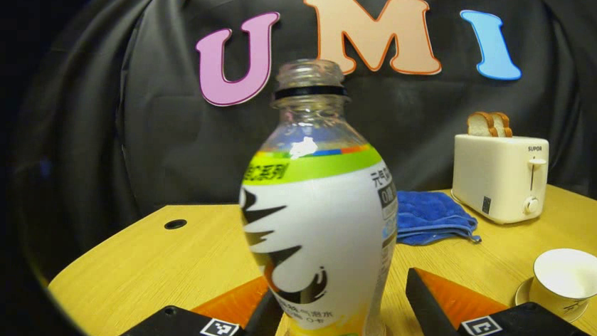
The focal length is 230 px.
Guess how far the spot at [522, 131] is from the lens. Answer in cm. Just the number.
45.5
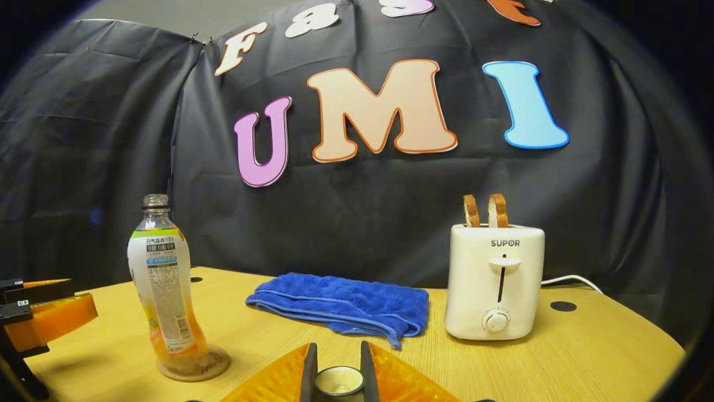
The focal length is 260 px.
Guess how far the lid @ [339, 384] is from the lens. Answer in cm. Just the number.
9.4
